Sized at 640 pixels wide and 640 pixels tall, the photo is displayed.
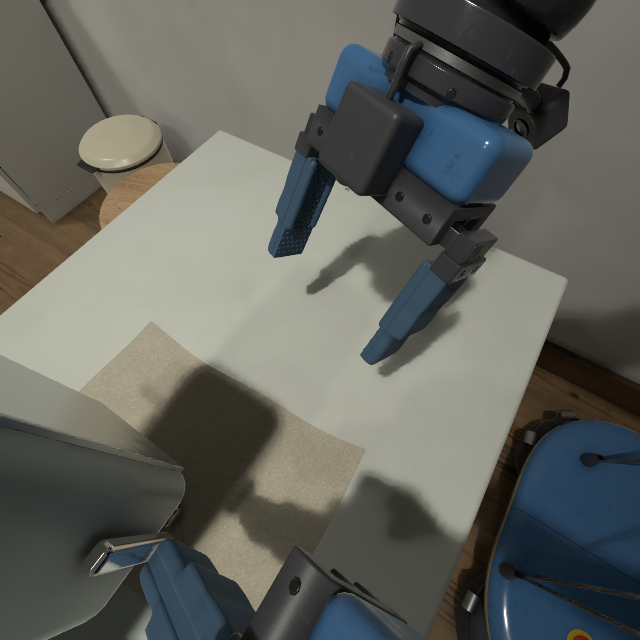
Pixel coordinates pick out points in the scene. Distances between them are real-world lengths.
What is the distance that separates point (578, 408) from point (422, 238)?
46.31 inches

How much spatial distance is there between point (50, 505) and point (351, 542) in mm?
215

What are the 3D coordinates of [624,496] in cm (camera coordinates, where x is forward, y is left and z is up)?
(70.7, -59.7, -34.6)

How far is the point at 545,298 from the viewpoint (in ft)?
1.170

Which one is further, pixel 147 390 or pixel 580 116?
pixel 580 116

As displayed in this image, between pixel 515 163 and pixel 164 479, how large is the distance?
0.728 feet

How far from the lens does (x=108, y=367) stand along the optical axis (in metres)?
0.333

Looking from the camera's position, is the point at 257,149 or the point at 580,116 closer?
the point at 257,149

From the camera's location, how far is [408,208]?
0.166 metres

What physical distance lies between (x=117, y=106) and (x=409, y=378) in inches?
61.99

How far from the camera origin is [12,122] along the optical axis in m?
1.177

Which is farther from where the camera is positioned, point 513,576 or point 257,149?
point 513,576

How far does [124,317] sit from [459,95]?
34.1cm

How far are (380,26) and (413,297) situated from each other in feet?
2.284

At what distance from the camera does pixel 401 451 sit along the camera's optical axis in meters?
0.293

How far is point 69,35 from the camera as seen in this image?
46.37 inches

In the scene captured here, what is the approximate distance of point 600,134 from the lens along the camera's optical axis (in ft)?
1.938

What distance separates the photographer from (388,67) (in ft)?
0.510

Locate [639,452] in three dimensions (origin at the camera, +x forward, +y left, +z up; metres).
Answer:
(0.744, -0.659, -0.273)

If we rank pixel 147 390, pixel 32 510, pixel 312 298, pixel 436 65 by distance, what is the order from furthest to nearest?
pixel 312 298, pixel 147 390, pixel 436 65, pixel 32 510

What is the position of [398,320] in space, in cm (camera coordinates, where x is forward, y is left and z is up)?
(19.6, -4.3, 0.0)

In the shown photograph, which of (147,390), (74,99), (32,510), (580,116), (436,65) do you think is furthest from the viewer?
(74,99)

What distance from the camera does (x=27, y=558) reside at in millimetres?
114
